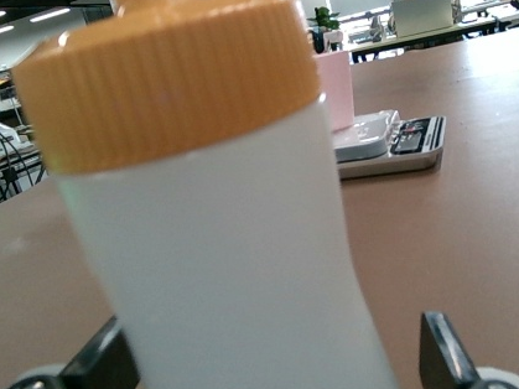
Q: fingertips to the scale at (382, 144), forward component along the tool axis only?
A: 31.0 cm.
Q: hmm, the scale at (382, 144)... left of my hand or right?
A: Right.
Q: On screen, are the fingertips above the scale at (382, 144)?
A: No.
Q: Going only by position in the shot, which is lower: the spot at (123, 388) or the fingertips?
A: The spot at (123, 388).
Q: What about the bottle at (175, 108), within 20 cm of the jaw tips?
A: Yes.
